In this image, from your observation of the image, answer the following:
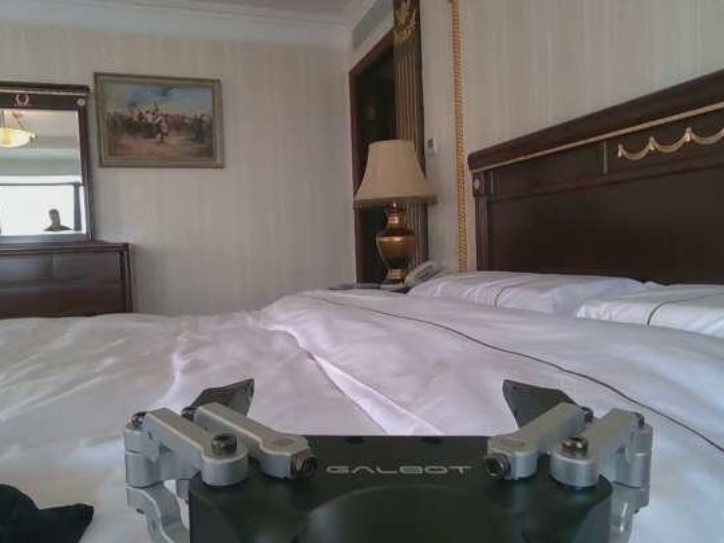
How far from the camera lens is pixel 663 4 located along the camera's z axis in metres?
1.45

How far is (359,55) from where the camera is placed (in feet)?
12.13

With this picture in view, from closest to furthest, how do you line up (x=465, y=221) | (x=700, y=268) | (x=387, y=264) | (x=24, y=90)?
(x=700, y=268) → (x=465, y=221) → (x=387, y=264) → (x=24, y=90)

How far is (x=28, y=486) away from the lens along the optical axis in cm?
46.6

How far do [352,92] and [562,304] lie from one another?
2.91m

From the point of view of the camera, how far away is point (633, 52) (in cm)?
154.9

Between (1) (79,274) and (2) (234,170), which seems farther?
(2) (234,170)

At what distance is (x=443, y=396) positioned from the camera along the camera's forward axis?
0.53 m

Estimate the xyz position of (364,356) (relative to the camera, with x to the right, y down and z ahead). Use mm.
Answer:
(4, 123, 761)

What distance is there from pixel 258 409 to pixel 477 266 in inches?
71.30

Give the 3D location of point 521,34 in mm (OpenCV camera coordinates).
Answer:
(621, -926, 2034)

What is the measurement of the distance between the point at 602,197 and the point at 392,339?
1.15 meters

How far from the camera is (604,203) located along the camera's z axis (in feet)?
5.39

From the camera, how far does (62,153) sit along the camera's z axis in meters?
3.25

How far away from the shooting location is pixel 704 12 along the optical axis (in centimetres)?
134.2

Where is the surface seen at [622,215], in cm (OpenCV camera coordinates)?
(78.3, -16.7, 157.4)

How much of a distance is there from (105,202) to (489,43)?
2.55 meters

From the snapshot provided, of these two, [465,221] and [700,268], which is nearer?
[700,268]

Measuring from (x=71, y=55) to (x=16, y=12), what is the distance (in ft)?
1.22

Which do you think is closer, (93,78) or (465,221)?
(465,221)

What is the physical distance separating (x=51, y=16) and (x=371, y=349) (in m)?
3.58

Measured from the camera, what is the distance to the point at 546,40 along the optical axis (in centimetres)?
189.6

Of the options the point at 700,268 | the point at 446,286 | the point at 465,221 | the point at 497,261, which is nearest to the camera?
the point at 700,268
